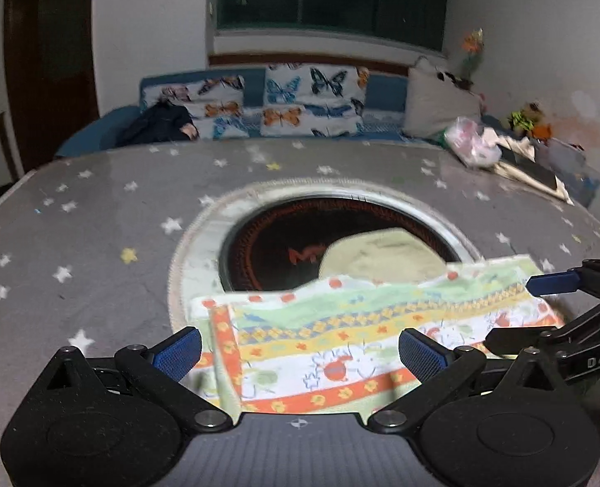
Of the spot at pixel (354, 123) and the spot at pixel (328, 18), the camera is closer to the spot at pixel (354, 123).
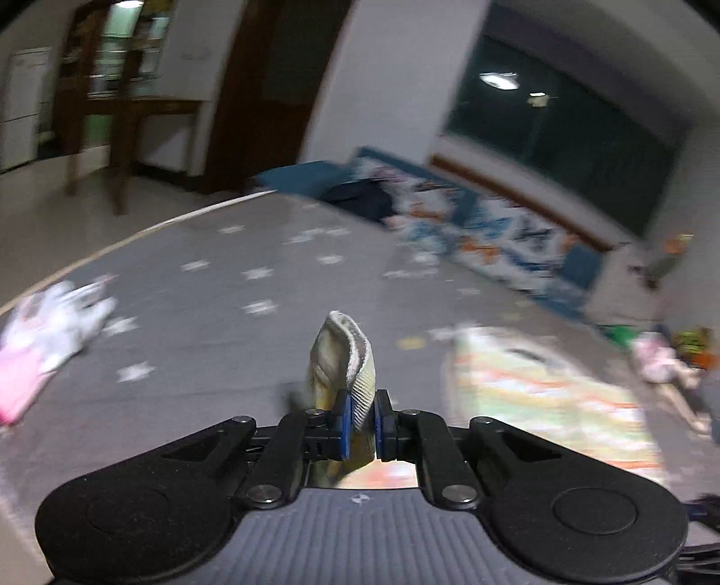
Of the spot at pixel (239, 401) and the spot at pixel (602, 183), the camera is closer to the spot at pixel (239, 401).
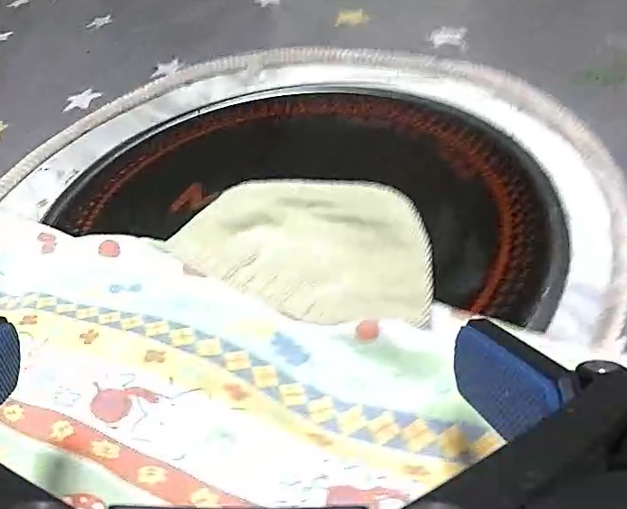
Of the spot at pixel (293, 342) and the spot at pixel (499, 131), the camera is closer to the spot at pixel (293, 342).
